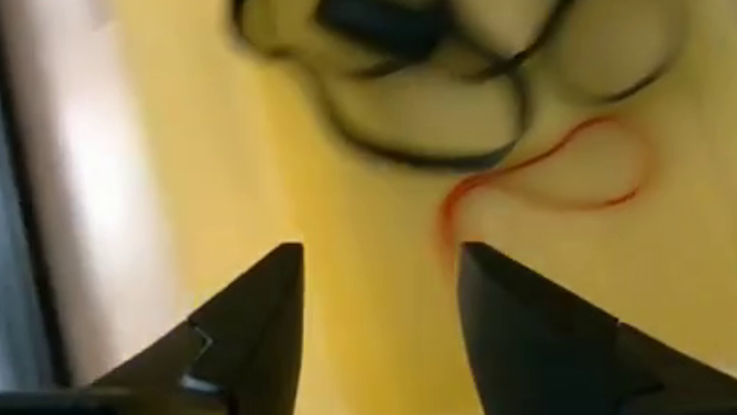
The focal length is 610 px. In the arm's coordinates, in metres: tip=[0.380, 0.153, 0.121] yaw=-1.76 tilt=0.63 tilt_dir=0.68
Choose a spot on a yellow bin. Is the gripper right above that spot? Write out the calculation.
Yellow bin: at (720, 265)
Going straight down, the gripper lands at: (531, 236)
Error right in the picture ≈ 0.056 m
Error up in the picture ≈ -0.008 m
Picture right, in the arm's axes = (cos(yaw), sin(yaw)) = (cos(-1.76), sin(-1.76)) = (-0.188, -0.982)
Picture up, in the arm's axes = (-sin(yaw), cos(yaw)) = (0.982, -0.188)
Move = error right × picture right + error up × picture up = 0.056 × (-0.188, -0.982) + (-0.008) × (0.982, -0.188) = (-0.018, -0.053) m
Goal = tip + move = (0.380, 0.153) + (-0.018, -0.053) = (0.362, 0.100) m
Length of the move = √((-0.018)² + (-0.053)²) = 0.056 m
Lined up (within 0.02 m)? 0.056 ≥ 0.02, so no
